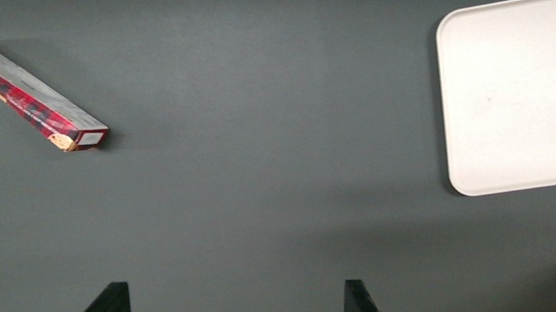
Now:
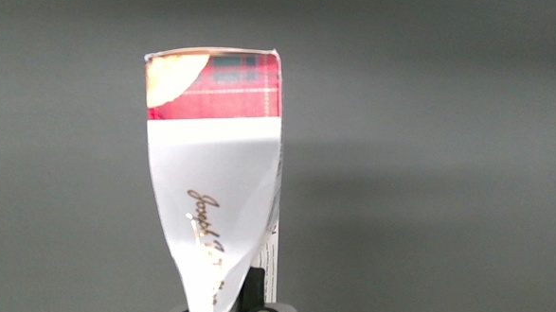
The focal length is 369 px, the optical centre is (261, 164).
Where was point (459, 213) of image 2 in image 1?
[292, 125]
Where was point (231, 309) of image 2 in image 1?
moved
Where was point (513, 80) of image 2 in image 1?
[322, 6]
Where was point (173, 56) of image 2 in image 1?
moved
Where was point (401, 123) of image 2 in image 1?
[232, 52]
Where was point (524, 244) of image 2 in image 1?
[350, 148]
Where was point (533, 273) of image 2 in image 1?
[362, 173]
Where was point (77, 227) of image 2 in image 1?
out of view
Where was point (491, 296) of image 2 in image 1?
[329, 196]
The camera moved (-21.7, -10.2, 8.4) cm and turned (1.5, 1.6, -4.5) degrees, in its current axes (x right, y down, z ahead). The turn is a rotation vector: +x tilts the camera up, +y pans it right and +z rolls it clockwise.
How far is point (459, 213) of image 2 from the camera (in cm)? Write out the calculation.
In image 1: (292, 125)
Lens distortion: small
Corrected for the turn = (292, 125) rotated by (-1.5, -1.6, 4.5) degrees = (284, 137)
Parallax in x = 284 - 459 = -175 px
Pixels from centre = 284 - 261 = 23 px
Depth = (focal length * move right - pixels from centre * move ahead) / parallax = (369 * (-21.7) - 23 * 8.4) / (-175) = (-8007.3 - 193.2) / (-175) = -8200.5 / (-175) = 46.9 cm
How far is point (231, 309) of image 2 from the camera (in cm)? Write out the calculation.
In image 1: it moved, so can't triangulate
Depth ≈ 11.2 cm
